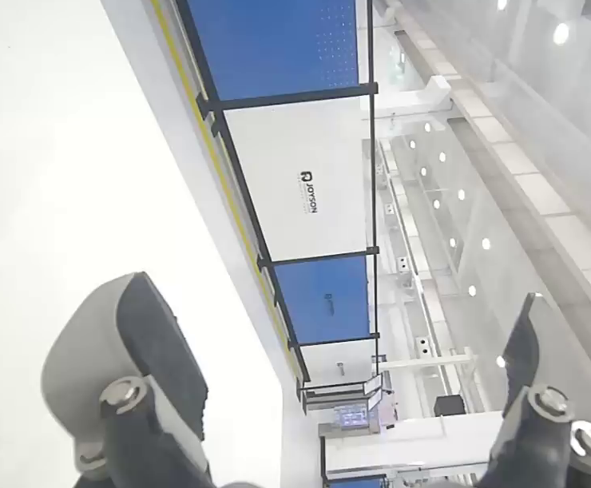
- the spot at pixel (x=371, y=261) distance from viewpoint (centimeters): 296.1
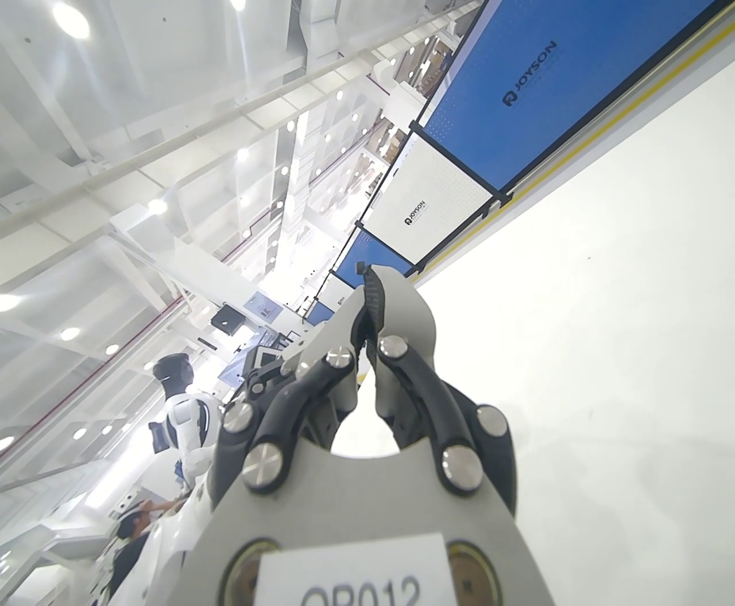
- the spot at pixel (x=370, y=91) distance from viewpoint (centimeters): 761.0
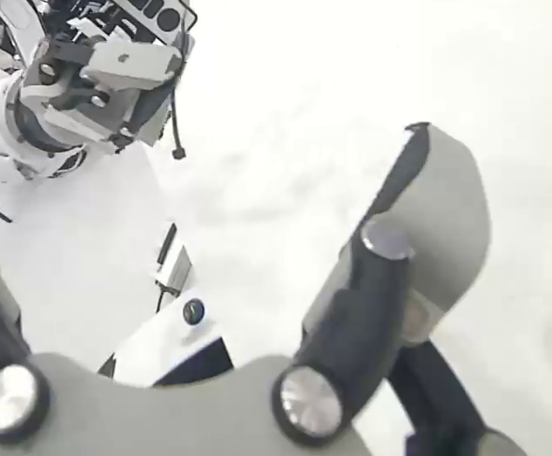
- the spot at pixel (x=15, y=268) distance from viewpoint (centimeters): 225.8
